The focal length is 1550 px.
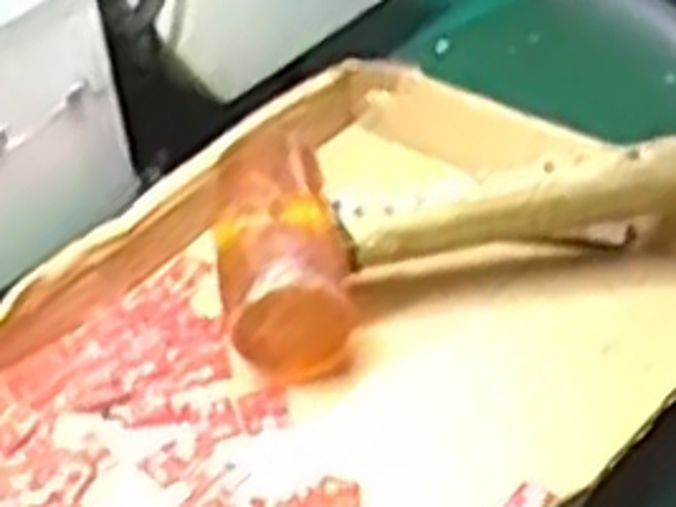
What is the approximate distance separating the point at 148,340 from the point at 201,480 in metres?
0.080

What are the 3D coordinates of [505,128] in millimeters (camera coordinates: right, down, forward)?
(72, -54, 674)

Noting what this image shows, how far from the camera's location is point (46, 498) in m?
0.555

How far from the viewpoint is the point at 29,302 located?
1.977 feet

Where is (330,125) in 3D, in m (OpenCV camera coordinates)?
(-0.003, -0.058, 0.716)

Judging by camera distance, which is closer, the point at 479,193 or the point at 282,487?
the point at 282,487

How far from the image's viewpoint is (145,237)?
645 mm

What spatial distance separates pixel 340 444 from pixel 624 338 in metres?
0.121

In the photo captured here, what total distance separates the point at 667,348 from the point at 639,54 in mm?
254

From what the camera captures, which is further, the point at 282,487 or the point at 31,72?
the point at 31,72

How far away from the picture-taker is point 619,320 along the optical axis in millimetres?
602

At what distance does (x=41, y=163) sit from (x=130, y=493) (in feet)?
0.503

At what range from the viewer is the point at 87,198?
65.8 centimetres

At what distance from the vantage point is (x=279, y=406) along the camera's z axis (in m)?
0.587

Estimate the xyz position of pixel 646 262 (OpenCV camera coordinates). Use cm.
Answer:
(12.6, 0.4, 62.8)

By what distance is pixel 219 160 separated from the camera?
63.9cm

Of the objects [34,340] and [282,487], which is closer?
[282,487]

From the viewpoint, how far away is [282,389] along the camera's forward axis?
59.0 cm

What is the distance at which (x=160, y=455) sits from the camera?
571mm

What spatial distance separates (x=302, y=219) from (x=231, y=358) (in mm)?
61

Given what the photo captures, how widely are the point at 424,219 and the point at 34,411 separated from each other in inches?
6.56
